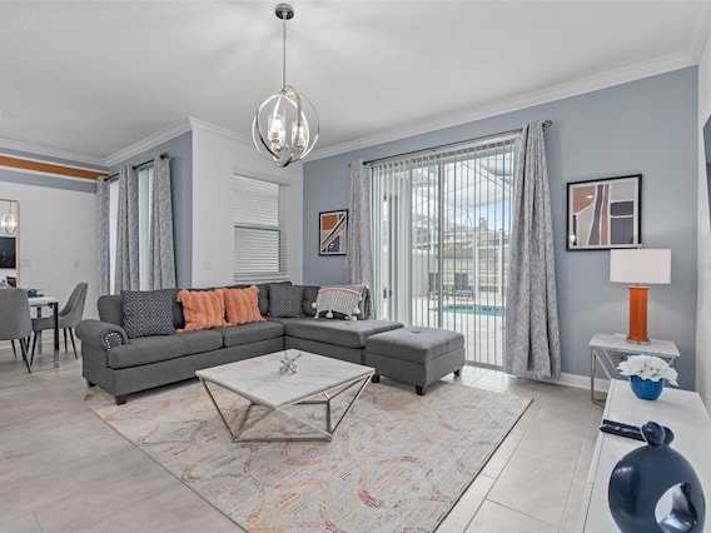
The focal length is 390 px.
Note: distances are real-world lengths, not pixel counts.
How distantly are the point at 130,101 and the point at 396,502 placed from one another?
430cm

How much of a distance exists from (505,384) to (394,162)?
287 cm

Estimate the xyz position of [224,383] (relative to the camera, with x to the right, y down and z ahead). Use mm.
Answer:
(-839, 748, 2437)

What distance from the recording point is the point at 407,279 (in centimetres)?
487

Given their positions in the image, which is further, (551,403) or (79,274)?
(79,274)

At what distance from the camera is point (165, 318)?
3759 mm

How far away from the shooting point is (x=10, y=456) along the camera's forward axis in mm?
2297

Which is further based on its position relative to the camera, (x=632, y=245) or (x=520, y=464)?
(x=632, y=245)

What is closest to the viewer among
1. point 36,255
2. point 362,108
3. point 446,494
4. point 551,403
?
point 446,494

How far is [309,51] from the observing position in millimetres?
3029

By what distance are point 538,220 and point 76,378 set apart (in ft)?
16.0

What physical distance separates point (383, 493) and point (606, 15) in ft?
10.8

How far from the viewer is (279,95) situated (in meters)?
2.53

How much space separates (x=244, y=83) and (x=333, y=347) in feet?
8.96

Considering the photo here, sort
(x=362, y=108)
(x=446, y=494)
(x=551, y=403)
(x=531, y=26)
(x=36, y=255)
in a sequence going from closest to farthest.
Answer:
(x=446, y=494)
(x=531, y=26)
(x=551, y=403)
(x=362, y=108)
(x=36, y=255)

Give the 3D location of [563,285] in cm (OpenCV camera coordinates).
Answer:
(198, 18, 376)

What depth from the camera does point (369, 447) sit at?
8.11 ft

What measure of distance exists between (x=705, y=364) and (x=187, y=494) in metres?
3.35

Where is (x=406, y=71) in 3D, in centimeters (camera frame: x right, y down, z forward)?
(44, -169, 338)

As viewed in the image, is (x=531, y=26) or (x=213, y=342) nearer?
(x=531, y=26)

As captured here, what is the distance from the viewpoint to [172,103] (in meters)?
3.96

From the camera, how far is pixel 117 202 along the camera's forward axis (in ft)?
19.4

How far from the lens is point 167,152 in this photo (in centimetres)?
491
